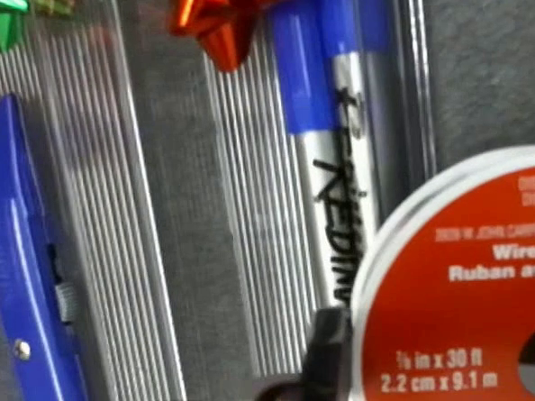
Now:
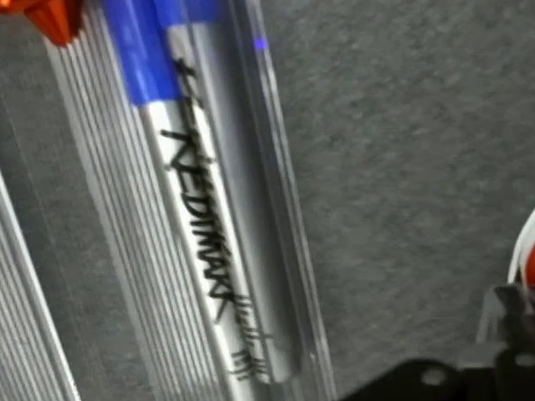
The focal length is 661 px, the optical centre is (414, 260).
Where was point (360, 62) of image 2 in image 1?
[499, 97]
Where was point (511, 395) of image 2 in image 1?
on the gripper
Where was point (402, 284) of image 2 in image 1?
hidden
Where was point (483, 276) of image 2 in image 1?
out of view
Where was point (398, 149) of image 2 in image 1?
hidden
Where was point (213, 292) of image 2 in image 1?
hidden
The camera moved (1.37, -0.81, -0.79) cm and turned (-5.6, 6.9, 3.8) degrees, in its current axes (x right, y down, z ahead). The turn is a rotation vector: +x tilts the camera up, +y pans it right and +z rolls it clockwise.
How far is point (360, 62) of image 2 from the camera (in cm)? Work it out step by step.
In image 1: (499, 97)
Lens distortion: small
Corrected for the turn = (499, 97) rotated by (5.6, -6.9, -3.8) degrees = (407, 25)
Parallax in x = 407 - 360 = 47 px
Pixels from centre = 407 - 414 = -7 px
Depth = (focal length * move right - pixels from centre * move ahead) / parallax = (661 * 1.37 - (-7) * (-0.79)) / 47 = (905.57 - 5.53) / 47 = 900.04 / 47 = 19.1 cm
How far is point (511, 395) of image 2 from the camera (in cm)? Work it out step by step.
In image 1: it moves with the camera, so can't triangulate
Depth by eye: about 11.5 cm
